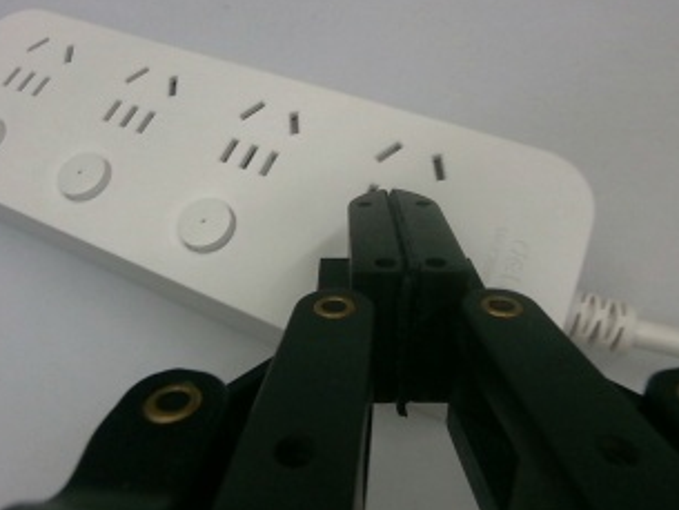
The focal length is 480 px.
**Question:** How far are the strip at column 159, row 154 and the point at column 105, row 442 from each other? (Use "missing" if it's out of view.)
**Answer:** 4.0 in

